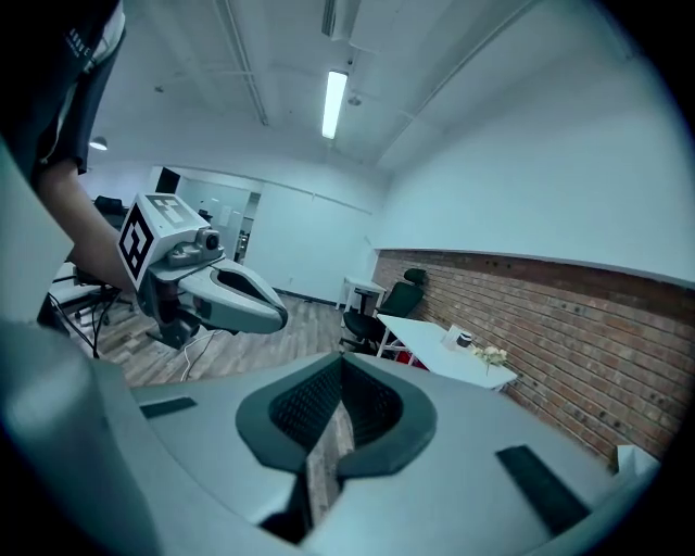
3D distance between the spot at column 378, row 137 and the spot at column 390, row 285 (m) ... 2.52
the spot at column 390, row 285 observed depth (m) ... 2.62
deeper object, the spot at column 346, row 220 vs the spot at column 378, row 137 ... spot at column 346, row 220
